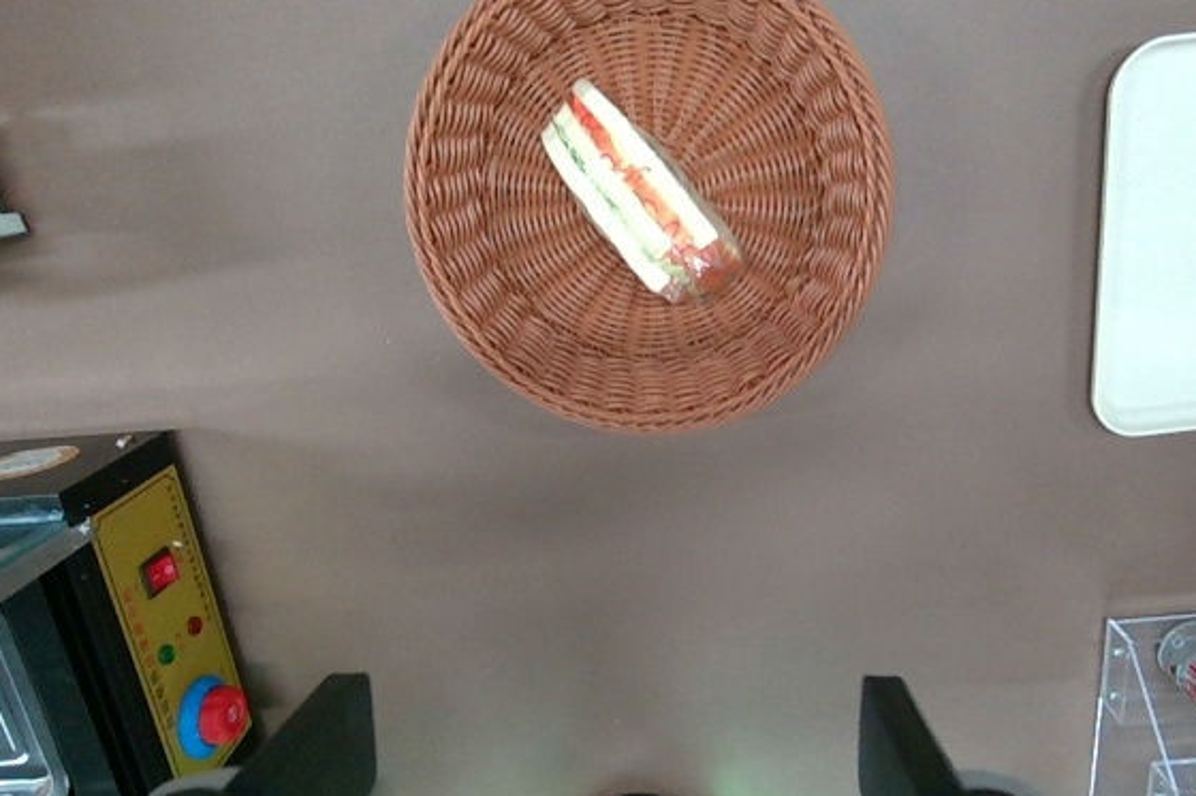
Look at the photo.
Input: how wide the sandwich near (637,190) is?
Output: roughly 5 centimetres
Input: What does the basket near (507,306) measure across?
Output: roughly 29 centimetres
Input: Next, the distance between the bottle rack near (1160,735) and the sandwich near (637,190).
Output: roughly 62 centimetres
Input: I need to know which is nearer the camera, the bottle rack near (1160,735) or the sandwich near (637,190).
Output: the sandwich
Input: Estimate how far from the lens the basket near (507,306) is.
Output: roughly 55 centimetres
